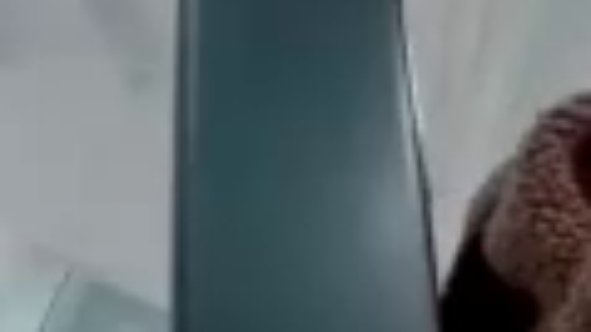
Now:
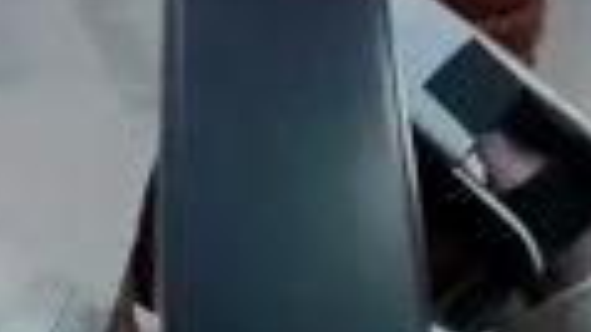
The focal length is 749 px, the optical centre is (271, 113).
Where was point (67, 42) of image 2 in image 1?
[64, 17]
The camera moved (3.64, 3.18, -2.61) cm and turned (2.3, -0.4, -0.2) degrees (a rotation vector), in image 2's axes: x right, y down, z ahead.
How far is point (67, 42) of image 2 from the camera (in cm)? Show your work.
Match in image 1: (64, 17)
Lens distortion: small
Without the rotation = (64, 17) rotated by (-2.3, 0.4, 0.2) degrees = (71, 47)
Shift in y = 47 − 42 = 5 px, too small to triangulate
Depth by eye ≈ 575.1 cm
